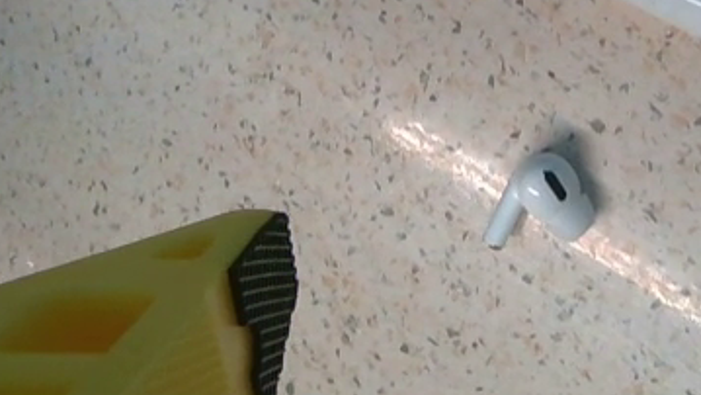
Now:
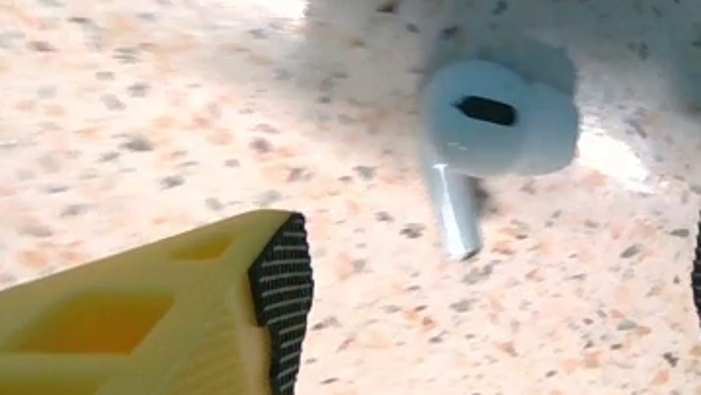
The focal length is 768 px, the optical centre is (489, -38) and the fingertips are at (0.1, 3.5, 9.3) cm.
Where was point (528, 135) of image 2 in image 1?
[564, 213]
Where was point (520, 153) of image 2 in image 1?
[557, 217]
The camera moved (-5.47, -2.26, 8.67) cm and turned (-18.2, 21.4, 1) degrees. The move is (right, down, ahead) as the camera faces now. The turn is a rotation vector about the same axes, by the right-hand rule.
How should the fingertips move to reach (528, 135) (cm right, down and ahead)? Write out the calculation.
Match in image 1: (564, 213)
Lens distortion: small
Corrected for the turn = (564, 213) rotated by (18.2, -21.4, -1) degrees = (275, -37)
Parallax in x = 275 - 528 = -253 px
Pixels from centre = 275 - 489 = -214 px
Depth = (focal length * move right - pixels from centre * move ahead) / parallax = (768 * (-5.47) - (-214) * 8.67) / (-253) = (-4200.96 - (-1855.38)) / (-253) = -2345.58 / (-253) = 9.3 cm
Right of the camera = (x - centre x) * depth / focal length = (528 - 489) * 9.3 / 768 = 0.5 cm
Down from the camera = (y - centre y) * depth / focal length = (135 - (-38)) * 9.3 / 768 = 2.1 cm
Offset = (right, down, depth) - fingertips = (0.5, 2.1, 9.3) - (0.1, 3.5, 9.3) = (0.4, -1.4, 0.0) cm
Between the fingers? maybe
